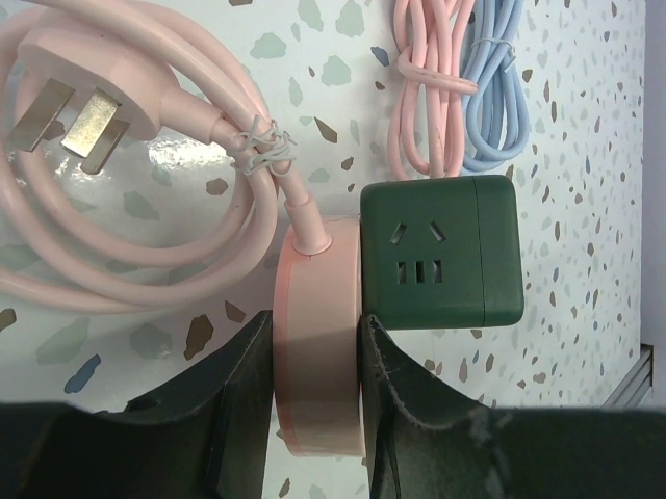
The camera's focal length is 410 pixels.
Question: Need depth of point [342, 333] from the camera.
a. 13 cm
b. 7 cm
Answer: a

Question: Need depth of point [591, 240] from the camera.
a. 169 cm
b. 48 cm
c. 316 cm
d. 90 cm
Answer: b

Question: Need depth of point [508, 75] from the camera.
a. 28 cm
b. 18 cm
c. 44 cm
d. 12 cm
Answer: a

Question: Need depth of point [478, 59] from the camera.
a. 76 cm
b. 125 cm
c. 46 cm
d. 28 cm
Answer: d

